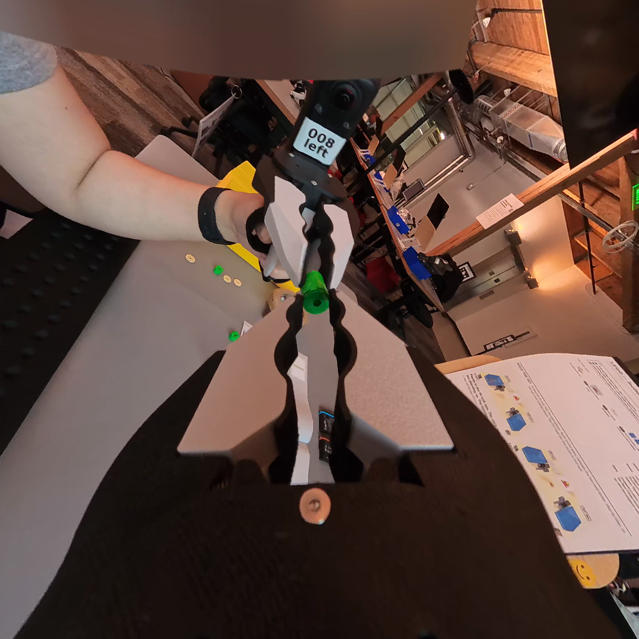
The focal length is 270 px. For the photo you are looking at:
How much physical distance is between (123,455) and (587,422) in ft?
2.019

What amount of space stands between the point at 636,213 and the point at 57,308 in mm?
5187

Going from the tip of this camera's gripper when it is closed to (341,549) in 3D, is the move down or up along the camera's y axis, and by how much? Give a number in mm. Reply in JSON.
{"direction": "down", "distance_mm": 52}

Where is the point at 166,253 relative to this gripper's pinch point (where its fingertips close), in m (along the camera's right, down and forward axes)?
(-0.264, -0.102, 0.313)

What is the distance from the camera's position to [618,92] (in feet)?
7.601

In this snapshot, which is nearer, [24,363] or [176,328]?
[24,363]

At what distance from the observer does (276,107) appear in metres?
1.441

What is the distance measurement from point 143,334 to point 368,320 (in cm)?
36.8

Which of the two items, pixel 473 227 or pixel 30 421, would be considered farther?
pixel 473 227

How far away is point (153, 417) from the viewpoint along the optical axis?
0.071 m

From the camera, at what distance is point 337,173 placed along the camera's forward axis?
444.7 cm

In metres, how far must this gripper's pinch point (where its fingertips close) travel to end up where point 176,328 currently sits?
0.337

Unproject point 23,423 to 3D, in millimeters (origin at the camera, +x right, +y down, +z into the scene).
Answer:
(-273, 96, 247)

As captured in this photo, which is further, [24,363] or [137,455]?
[24,363]

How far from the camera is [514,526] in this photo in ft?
0.166

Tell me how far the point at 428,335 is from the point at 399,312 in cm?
183.3

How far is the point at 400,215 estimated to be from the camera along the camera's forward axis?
2.961 m

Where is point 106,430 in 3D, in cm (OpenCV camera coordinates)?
(-23.0, 12.0, 28.9)

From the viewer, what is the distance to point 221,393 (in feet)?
0.256

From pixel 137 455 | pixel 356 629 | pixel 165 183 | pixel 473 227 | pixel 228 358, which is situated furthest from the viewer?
pixel 473 227

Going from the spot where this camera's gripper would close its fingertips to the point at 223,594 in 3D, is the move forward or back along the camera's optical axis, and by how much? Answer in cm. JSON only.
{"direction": "back", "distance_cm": 11.3}

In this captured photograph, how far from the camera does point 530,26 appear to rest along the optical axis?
3895 mm

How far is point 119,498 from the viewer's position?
0.055 meters

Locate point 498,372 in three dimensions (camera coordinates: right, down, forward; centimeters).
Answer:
(34.4, 10.1, 51.5)

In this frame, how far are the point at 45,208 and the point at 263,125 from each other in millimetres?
1864

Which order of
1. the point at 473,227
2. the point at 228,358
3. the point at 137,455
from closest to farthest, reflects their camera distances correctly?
the point at 137,455
the point at 228,358
the point at 473,227

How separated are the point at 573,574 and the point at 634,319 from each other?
747.5 centimetres
